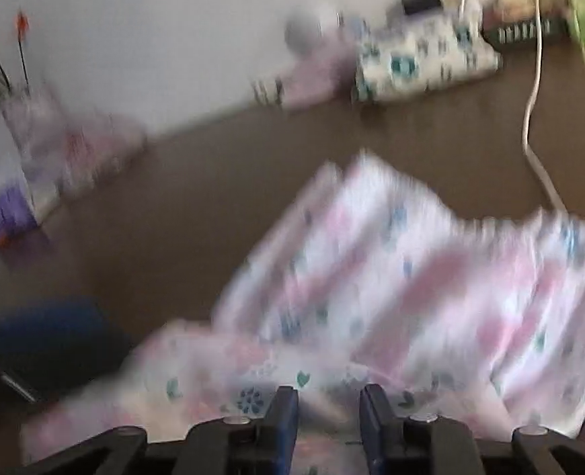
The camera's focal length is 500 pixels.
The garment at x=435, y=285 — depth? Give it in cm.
approx. 15.0 centimetres

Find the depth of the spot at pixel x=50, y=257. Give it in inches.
approx. 22.5 inches

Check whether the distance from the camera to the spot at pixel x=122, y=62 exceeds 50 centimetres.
yep

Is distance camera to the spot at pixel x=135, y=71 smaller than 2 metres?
yep

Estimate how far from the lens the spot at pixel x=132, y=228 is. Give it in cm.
approx. 51.7 centimetres

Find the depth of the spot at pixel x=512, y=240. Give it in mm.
approx. 150 millimetres

